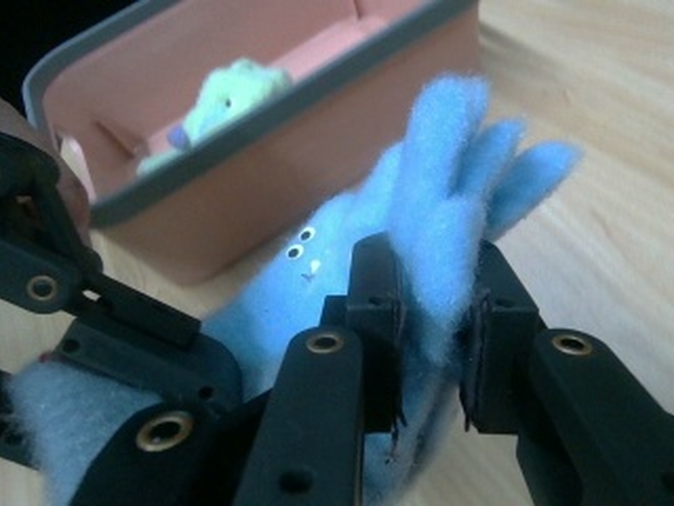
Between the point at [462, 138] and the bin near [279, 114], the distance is 15.7 centimetres.
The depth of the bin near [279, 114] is 22.7 centimetres.
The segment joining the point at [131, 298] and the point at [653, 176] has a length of 26.0 centimetres.
